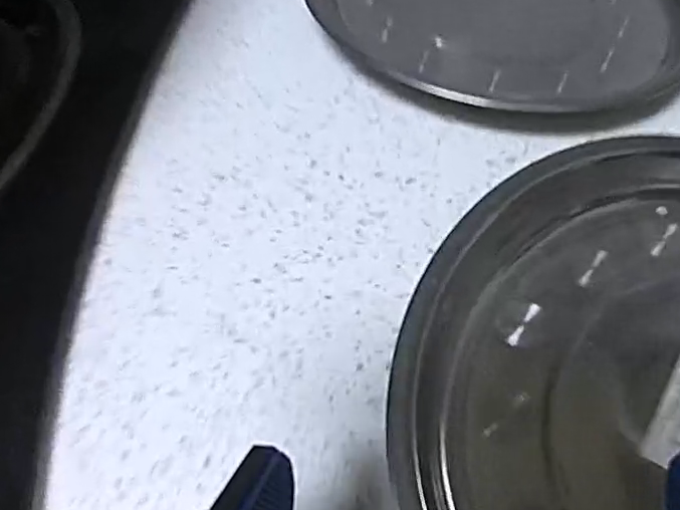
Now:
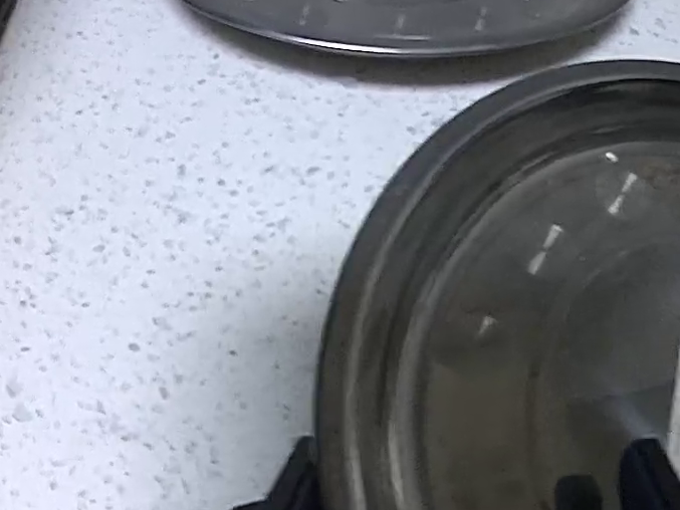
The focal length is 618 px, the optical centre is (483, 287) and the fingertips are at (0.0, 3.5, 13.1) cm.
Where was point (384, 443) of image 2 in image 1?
[441, 387]
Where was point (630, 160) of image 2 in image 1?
[674, 214]
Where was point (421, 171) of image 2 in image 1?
[498, 200]
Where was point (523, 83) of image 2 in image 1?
[587, 145]
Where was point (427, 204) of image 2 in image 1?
[501, 223]
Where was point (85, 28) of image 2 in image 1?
[249, 39]
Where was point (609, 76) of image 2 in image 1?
[658, 147]
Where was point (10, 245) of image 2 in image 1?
[172, 192]
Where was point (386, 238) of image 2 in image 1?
[466, 244]
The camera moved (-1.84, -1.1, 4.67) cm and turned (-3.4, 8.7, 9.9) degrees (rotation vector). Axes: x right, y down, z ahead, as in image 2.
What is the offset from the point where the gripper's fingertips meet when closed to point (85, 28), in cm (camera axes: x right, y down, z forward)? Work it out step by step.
In image 1: (249, 39)
Lens distortion: too large to triangulate
Estimated depth ≈ 15.1 cm
Right of the camera ≈ -12.5 cm
Down from the camera ≈ -8.1 cm
From the fingertips = (right, down, depth) − fingertips = (-12.5, -8.1, 15.1) − (0.0, 3.5, 13.1) = (-12.5, -11.6, 2.0) cm
Between the fingers? no
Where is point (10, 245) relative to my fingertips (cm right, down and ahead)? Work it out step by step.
In image 1: (172, 192)
Lens distortion: too large to triangulate
Estimated depth ≈ 11.7 cm
Right of the camera ≈ -11.5 cm
Down from the camera ≈ -1.0 cm
From the fingertips = (right, down, depth) − fingertips = (-11.5, -1.0, 11.7) − (0.0, 3.5, 13.1) = (-11.5, -4.5, -1.4) cm
Between the fingers? no
